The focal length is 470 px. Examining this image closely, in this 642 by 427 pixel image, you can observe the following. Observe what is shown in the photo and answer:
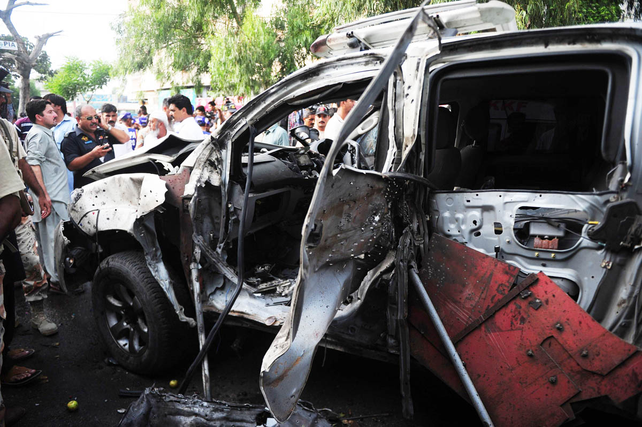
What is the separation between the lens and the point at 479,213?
218cm

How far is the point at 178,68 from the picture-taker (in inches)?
591

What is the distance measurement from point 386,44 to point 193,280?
1.90 metres

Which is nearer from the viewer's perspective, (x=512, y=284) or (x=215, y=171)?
(x=512, y=284)

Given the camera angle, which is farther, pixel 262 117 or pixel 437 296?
pixel 262 117

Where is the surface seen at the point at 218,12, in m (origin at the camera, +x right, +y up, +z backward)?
(-2.81, 5.52, -12.79)

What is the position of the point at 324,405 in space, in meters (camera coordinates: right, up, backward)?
(0.02, -1.17, -2.83)

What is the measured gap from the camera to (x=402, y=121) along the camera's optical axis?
2.30 m

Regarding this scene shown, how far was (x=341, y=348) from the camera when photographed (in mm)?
2529

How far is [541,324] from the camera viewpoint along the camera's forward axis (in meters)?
1.96

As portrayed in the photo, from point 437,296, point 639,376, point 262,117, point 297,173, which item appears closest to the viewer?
point 639,376

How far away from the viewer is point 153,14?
46.3 feet

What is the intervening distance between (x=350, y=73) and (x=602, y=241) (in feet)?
4.62

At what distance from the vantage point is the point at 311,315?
198 centimetres

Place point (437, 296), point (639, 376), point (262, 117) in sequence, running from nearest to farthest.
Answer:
1. point (639, 376)
2. point (437, 296)
3. point (262, 117)

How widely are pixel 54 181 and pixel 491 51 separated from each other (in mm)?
4273

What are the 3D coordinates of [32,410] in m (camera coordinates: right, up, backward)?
(-1.73, -1.18, -2.80)

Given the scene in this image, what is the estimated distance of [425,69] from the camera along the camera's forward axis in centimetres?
227

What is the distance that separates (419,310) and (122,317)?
210cm

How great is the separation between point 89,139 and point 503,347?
484 cm

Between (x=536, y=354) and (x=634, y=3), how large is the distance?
12.6 meters

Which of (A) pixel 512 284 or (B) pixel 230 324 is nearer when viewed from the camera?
(A) pixel 512 284

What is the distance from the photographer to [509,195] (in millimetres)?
2111
